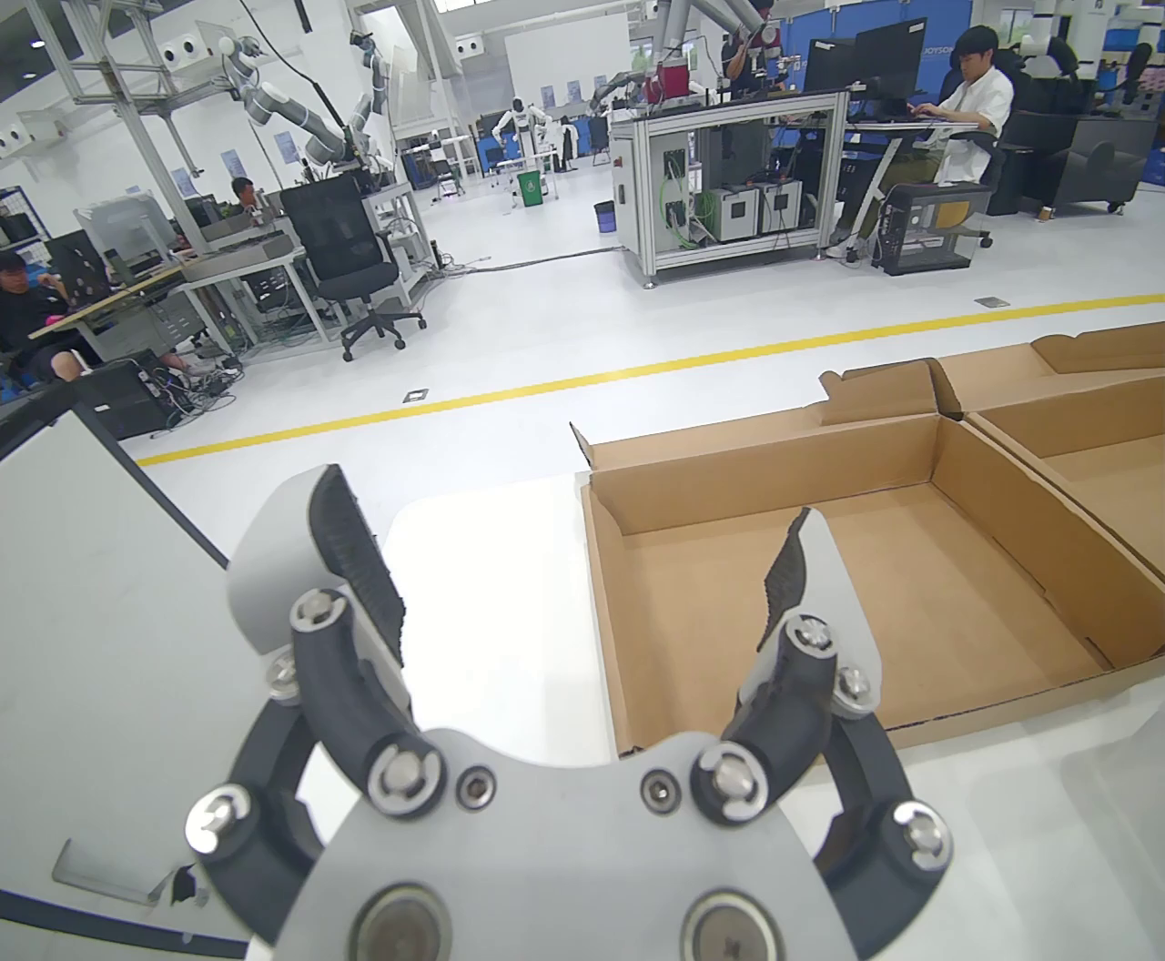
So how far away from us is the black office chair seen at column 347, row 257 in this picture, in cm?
279.2
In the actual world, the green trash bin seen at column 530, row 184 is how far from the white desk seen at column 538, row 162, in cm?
63.2
